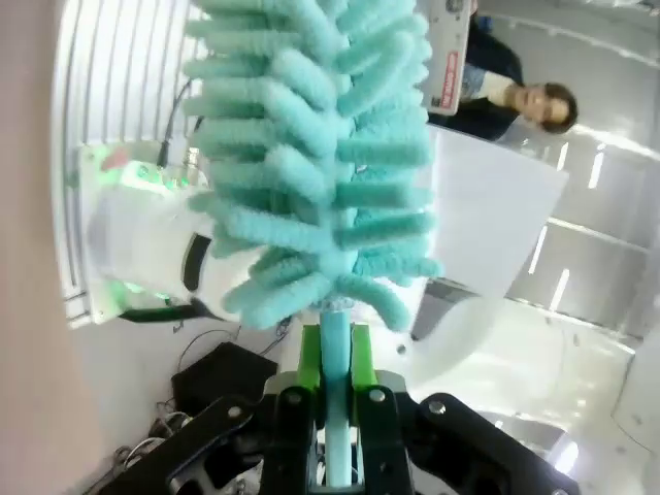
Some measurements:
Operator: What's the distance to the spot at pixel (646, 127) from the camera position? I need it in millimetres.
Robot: 1890 millimeters
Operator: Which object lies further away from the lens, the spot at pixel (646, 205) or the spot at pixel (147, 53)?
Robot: The spot at pixel (646, 205)
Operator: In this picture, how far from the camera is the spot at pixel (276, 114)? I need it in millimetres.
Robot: 81 millimeters
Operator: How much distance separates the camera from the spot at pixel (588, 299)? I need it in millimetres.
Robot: 2309 millimeters
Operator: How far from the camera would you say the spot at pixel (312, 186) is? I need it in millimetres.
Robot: 89 millimeters
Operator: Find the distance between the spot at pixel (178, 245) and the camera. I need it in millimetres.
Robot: 307 millimeters
